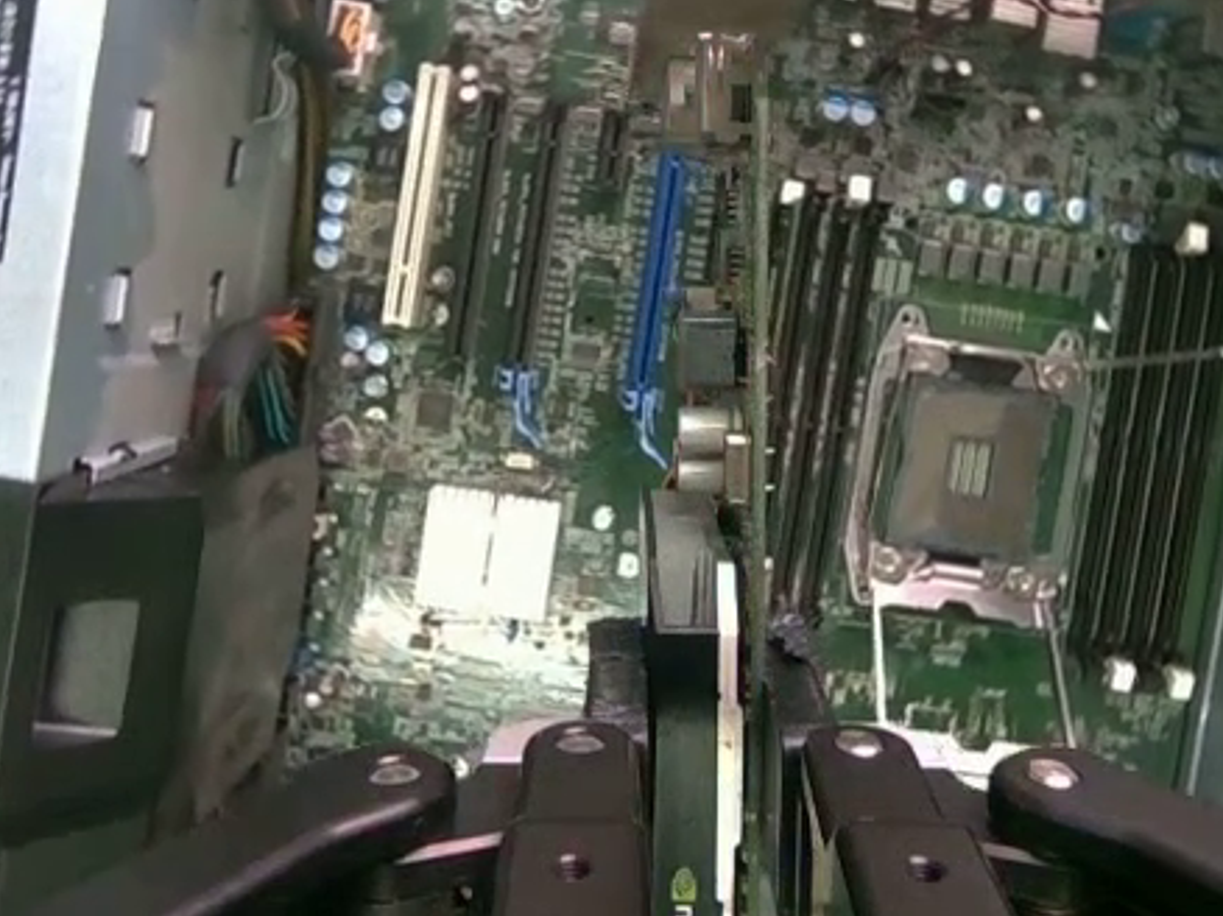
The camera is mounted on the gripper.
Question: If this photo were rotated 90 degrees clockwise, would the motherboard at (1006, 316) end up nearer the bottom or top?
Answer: bottom

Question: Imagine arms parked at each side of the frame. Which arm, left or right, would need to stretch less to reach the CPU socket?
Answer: right

